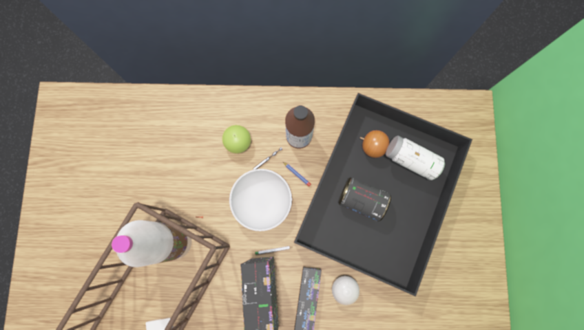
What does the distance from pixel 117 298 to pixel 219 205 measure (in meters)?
0.330

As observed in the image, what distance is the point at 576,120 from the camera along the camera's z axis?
29.22 inches

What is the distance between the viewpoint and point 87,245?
976mm

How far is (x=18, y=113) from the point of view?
1761 millimetres

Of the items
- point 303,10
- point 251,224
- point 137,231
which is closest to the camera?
point 137,231

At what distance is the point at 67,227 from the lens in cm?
98.5

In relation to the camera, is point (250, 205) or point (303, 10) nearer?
point (250, 205)

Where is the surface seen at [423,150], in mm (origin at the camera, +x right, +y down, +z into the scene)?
(310, -35, 926)

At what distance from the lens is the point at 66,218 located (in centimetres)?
98.8

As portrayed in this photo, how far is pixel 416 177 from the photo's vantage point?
39.56 inches

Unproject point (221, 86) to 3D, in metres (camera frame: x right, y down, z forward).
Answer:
(-0.190, -0.212, 1.053)

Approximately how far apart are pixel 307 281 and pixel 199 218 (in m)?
0.311

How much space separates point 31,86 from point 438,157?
1.791 meters

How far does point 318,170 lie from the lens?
101.1cm

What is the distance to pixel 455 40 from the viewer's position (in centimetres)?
123.2

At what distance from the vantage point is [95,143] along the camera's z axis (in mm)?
1024

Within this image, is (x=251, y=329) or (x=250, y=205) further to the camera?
(x=250, y=205)

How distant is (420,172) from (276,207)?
361 mm

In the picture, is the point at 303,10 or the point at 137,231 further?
the point at 303,10

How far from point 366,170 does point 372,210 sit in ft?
0.410

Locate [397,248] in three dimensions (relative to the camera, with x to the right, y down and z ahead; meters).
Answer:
(0.261, 0.208, 0.972)

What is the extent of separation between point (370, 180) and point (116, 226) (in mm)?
652

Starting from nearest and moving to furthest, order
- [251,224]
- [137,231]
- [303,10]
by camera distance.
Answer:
[137,231]
[251,224]
[303,10]
